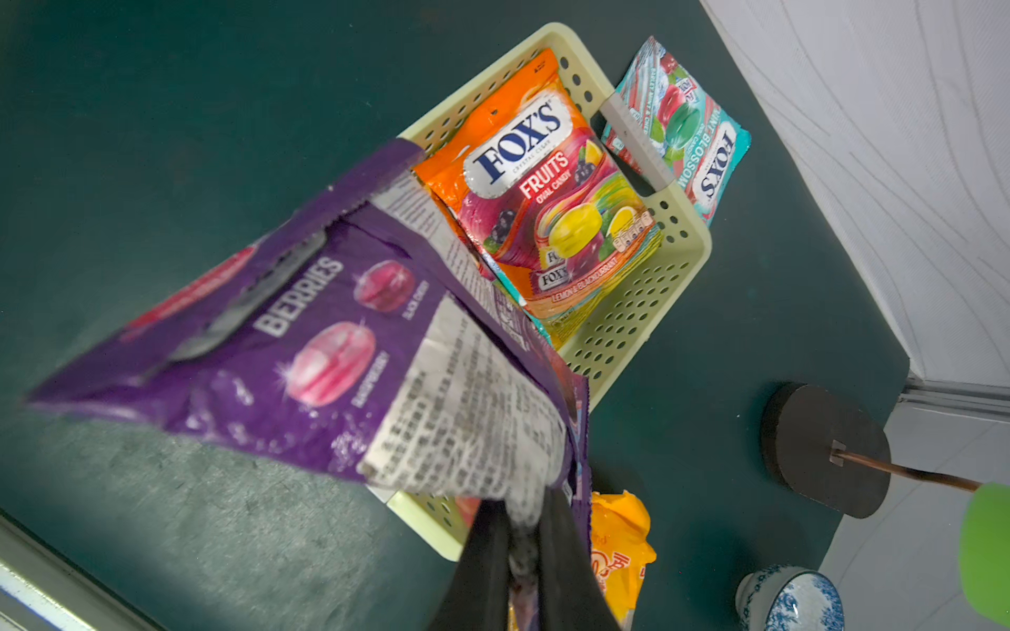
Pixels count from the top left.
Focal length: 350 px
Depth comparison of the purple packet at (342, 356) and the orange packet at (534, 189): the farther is the orange packet.
